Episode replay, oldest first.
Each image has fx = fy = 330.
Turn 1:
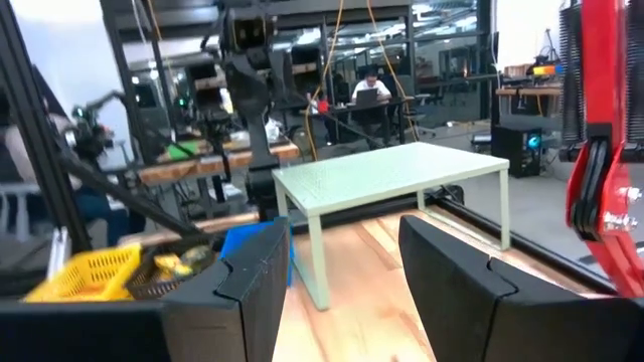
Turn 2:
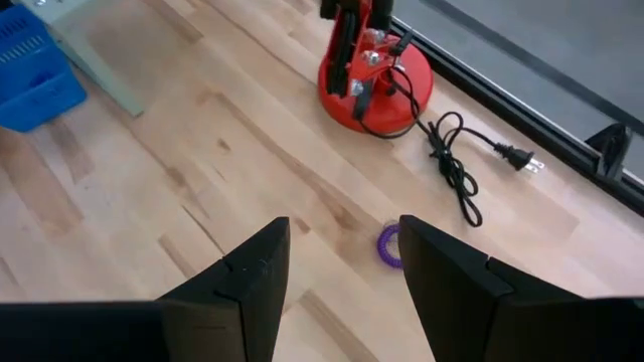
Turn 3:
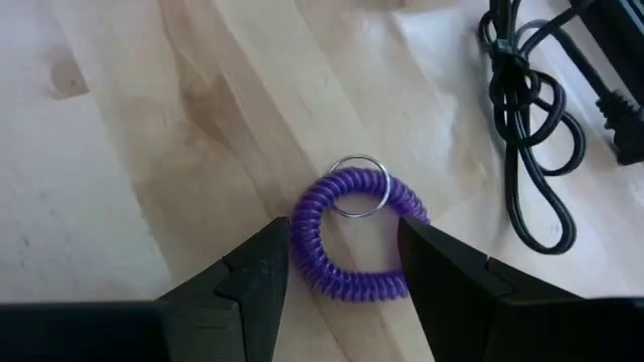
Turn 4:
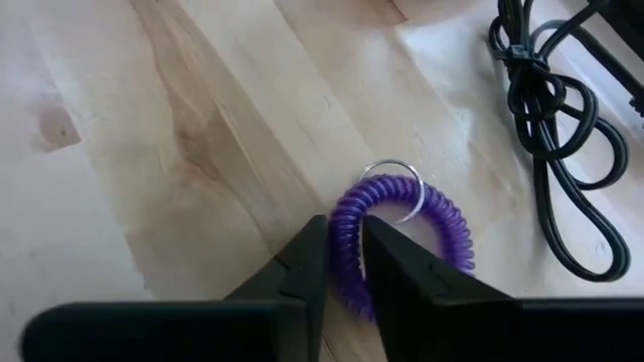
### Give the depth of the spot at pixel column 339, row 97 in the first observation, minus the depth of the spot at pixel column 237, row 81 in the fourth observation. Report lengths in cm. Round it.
399

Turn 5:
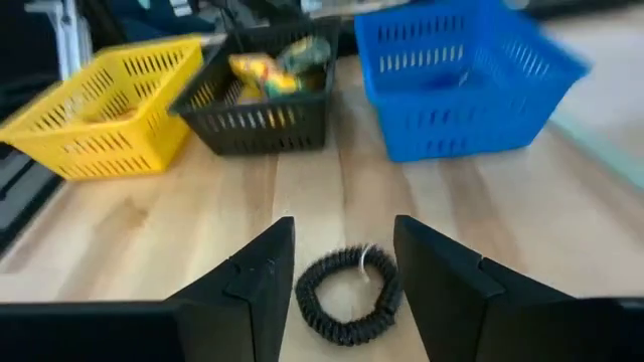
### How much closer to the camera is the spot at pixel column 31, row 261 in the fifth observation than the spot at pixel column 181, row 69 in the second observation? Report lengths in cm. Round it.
24

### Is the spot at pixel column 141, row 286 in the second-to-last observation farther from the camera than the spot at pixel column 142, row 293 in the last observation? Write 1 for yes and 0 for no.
0

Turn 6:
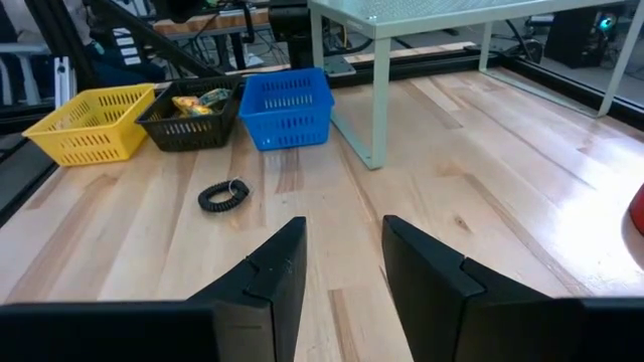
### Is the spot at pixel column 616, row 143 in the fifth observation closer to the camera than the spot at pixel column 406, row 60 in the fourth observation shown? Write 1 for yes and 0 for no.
0

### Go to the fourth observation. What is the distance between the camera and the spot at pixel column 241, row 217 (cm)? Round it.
10

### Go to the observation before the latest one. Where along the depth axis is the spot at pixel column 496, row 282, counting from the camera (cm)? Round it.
7

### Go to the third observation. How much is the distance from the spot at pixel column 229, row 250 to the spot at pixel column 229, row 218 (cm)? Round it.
1

